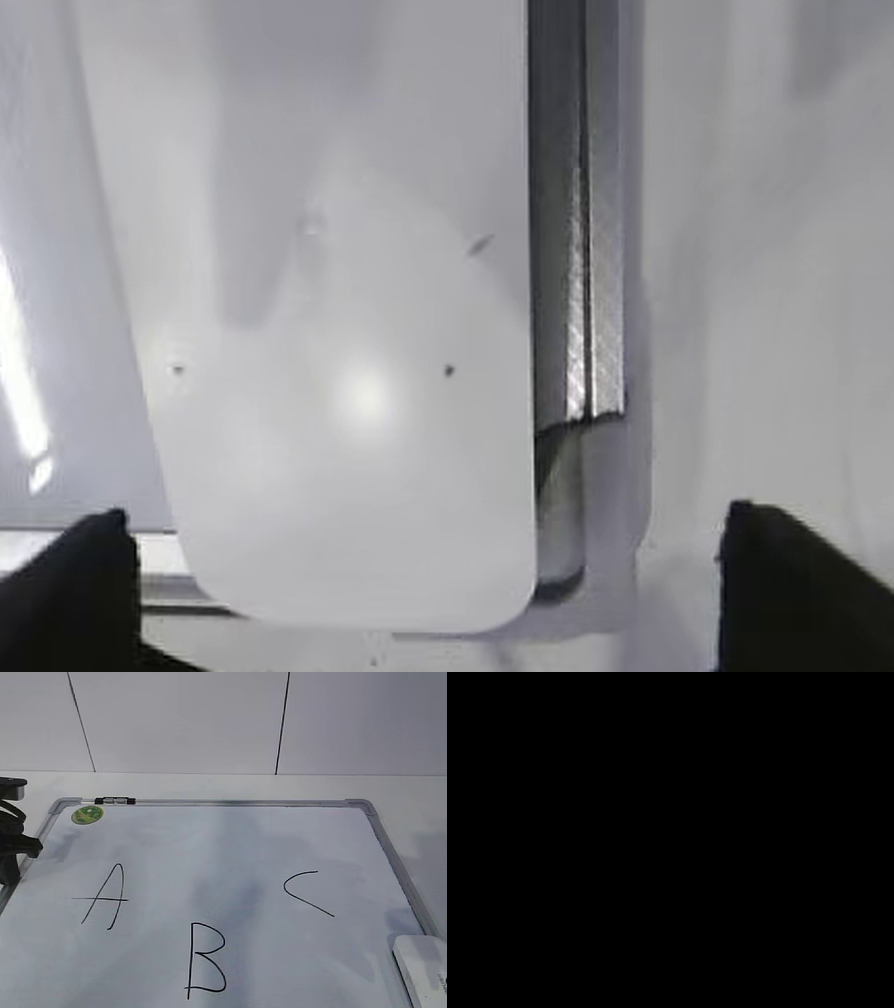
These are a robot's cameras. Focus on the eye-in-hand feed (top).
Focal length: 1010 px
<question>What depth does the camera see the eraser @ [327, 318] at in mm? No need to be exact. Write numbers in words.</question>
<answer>One hundred fifty-one millimetres.</answer>
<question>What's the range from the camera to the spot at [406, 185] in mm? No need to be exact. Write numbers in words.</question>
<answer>One hundred forty-two millimetres.</answer>
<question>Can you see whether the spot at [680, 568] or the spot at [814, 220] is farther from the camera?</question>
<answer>The spot at [680, 568].</answer>
